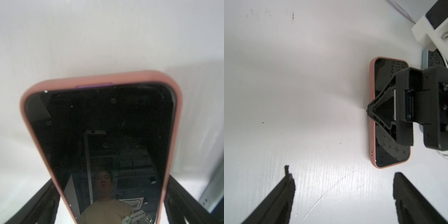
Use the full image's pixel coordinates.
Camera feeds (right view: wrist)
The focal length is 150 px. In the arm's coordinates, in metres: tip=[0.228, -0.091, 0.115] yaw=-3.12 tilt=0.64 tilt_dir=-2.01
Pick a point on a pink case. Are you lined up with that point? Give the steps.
Pink case: at (388, 153)
Spot straight below the gripper: (320, 146)
Offset right in the picture ≈ 0.098 m
Offset up in the picture ≈ -0.015 m
Picture right, in the arm's axes = (cos(yaw), sin(yaw)) = (cos(-3.12), sin(-3.12)) = (-1.000, -0.022)
Picture up, in the arm's axes = (-sin(yaw), cos(yaw)) = (0.022, -1.000)
Move = offset right · picture right + offset up · picture up = 0.098 · (-1.000, -0.022) + (-0.015) · (0.022, -1.000) = (-0.098, 0.013) m
Target = tip + move = (0.228, -0.091) + (-0.098, 0.013) = (0.130, -0.078) m
Distance to move = √((-0.098)² + 0.013²) = 0.099 m
Lined up (within 0.02 m)? 0.099 ≥ 0.02, so no
